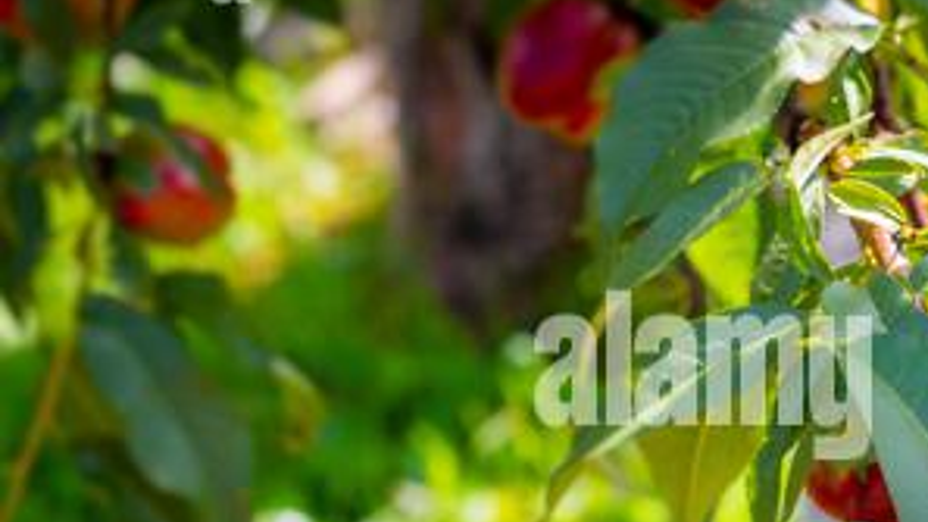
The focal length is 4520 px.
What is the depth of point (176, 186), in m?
1.918
